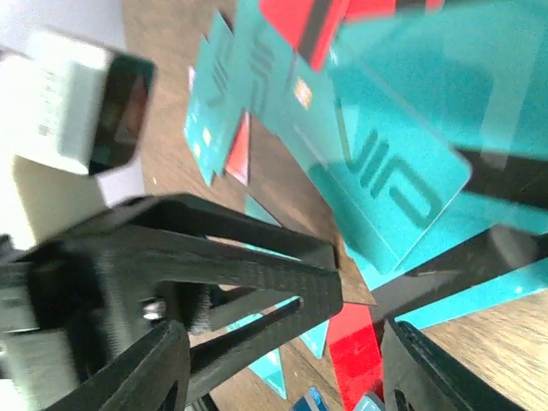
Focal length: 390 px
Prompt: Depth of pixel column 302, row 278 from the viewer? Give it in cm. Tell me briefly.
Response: Pixel column 302, row 278 sits 13.3cm from the camera.

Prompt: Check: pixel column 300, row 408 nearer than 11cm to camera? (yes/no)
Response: No.

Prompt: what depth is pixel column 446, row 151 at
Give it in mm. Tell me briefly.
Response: Looking through the camera, pixel column 446, row 151 is about 108mm away.

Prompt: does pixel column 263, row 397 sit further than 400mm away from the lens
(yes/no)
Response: No.

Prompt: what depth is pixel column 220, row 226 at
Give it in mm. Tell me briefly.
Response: The distance between the lens and pixel column 220, row 226 is 169mm.

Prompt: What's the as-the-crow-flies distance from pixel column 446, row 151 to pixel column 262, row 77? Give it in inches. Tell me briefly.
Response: As the crow flies, pixel column 446, row 151 to pixel column 262, row 77 is 4.2in.

